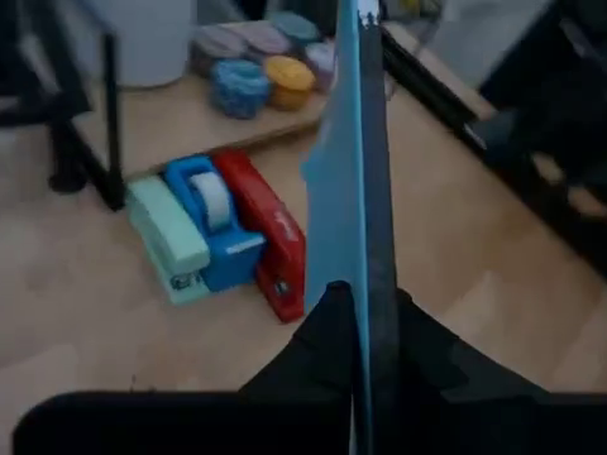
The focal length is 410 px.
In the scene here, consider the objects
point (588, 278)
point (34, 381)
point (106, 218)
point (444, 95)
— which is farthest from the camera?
point (444, 95)

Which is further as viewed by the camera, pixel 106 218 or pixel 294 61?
pixel 294 61

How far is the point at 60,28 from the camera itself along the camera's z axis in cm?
26.1

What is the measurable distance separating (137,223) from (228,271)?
0.094m

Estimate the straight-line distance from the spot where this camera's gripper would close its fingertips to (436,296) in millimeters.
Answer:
385

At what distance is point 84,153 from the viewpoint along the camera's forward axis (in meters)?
0.358

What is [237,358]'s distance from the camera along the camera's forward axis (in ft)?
1.131

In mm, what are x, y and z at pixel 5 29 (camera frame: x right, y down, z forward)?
(-250, -166, 353)

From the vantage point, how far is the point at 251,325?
36.5 cm

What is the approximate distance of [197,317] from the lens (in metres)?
0.353

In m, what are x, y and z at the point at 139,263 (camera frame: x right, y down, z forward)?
(-0.143, 0.032, 0.363)

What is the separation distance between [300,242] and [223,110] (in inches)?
7.22

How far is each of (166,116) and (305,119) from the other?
164 mm

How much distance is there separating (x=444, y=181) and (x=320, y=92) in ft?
0.732

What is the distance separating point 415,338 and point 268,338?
12.05 inches

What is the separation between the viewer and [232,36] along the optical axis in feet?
1.562

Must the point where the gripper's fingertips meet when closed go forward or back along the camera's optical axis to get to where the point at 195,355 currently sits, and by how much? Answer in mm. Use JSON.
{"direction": "forward", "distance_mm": 225}

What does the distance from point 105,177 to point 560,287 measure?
57.5cm

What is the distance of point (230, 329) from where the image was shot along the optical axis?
1.172 ft

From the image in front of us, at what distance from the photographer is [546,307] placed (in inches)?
20.33

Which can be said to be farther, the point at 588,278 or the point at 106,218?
the point at 588,278

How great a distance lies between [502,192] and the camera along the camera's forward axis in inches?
25.00

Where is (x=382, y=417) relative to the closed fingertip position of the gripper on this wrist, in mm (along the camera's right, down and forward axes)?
(-1, 13, -39)

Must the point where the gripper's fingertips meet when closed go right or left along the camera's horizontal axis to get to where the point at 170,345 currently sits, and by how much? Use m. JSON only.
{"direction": "left", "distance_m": 0.122}

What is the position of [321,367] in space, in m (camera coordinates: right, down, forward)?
(0.003, 0.022, 0.063)

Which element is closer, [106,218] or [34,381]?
[34,381]

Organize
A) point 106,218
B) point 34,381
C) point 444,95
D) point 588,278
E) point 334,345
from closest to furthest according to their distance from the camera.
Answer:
point 334,345 < point 34,381 < point 106,218 < point 588,278 < point 444,95
